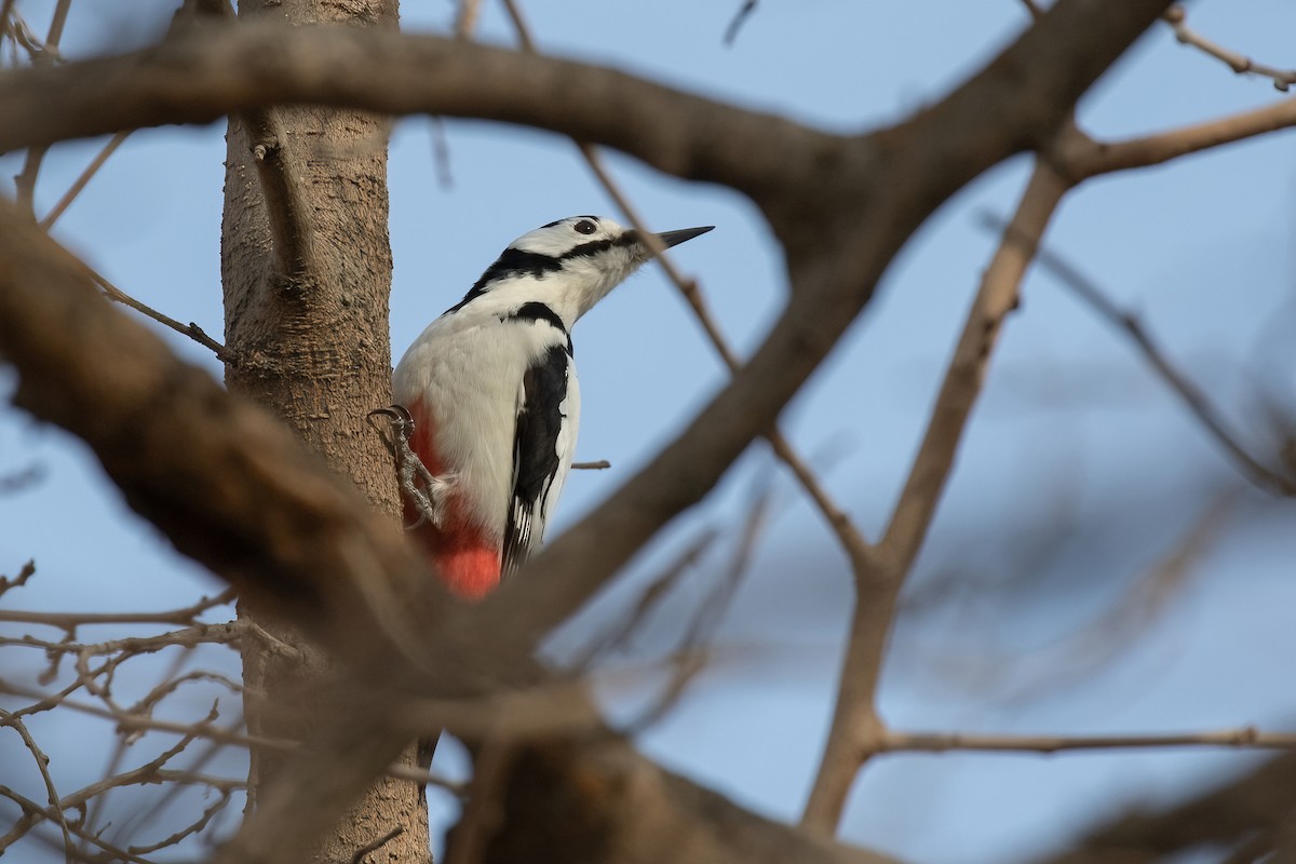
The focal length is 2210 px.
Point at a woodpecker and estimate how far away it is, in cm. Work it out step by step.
Location: (504, 397)
Edge pixels: (440, 571), (577, 216)
Size in the image = sqrt((577 - 440)**2 + (571 - 216)**2) = 381 px
Real size ~ 13.0 cm
Depth = focal length * real size / size in the image = 2210 * 13.0 / 381 = 75.4 cm
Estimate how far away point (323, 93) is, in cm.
38.9
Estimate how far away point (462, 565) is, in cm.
74.2
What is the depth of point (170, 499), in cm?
39.0
